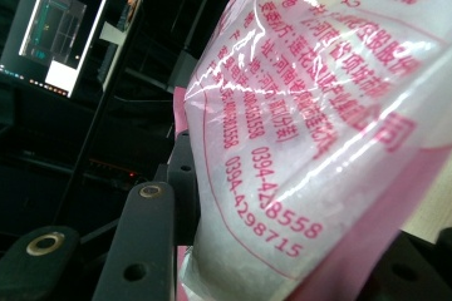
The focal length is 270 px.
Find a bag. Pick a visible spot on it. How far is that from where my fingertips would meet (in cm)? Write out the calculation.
Where the fingertips would meet: at (239, 155), depth ≈ 11.2 cm
Bag: at (300, 126), depth ≈ 6.6 cm
Ahead = object depth − fingertip depth = 6.6 − 11.2 = -4.6 cm
Right of the fingertips ≈ 1.1 cm
Down from the fingertips ≈ -0.8 cm
Distance = √(ahead² + right² + down²) = √((-4.6)² + 1.1² + (-0.8)²) = 4.8 cm
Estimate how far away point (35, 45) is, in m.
1.49
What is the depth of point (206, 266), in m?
0.08
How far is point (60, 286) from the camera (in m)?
0.05
